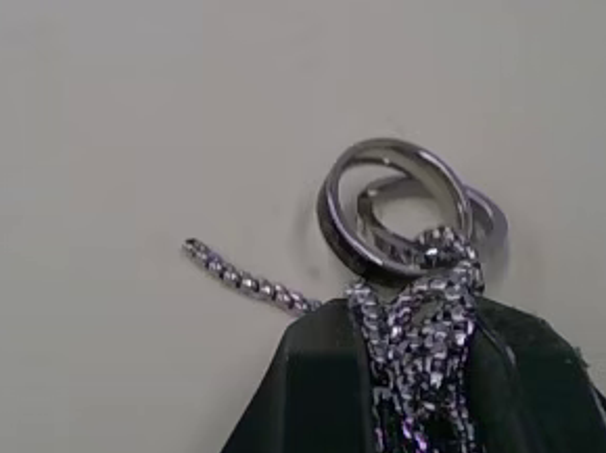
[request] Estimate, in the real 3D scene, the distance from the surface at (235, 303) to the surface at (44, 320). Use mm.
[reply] 25
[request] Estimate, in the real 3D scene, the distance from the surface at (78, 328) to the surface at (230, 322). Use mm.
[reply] 20
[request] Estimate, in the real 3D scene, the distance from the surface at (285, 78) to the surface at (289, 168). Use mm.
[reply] 22
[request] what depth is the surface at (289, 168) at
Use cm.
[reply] 12.8
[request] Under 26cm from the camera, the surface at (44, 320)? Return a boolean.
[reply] True
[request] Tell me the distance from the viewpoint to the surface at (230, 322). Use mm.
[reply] 110
